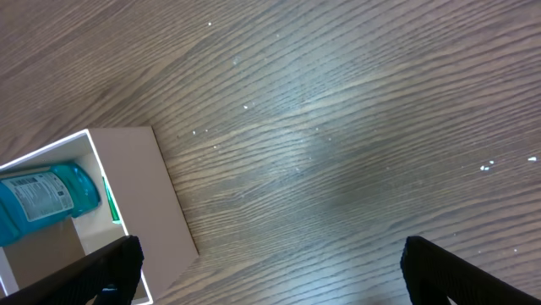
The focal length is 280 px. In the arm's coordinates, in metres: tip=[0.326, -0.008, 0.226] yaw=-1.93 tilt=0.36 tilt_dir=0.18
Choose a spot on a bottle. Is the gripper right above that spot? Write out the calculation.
Bottle: pixel (46, 195)
Where the gripper would land: (308, 158)
Offset right in the image ≈ -0.309 m
Offset up in the image ≈ -0.045 m
Image right, in the arm's axes = (cos(yaw), sin(yaw)) = (cos(-1.93), sin(-1.93)) = (-0.352, -0.936)
Image up, in the arm's axes = (-sin(yaw), cos(yaw)) = (0.936, -0.352)
Move = offset right · image right + offset up · image up = -0.309 · (-0.352, -0.936) + (-0.045) · (0.936, -0.352) = (0.067, 0.305) m
Goal = tip + move = (0.326, -0.008) + (0.067, 0.305) = (0.393, 0.297) m
Length of the move = √(0.067² + 0.305²) = 0.312 m
Lined up (within 0.02 m)? 0.312 ≥ 0.02, so no
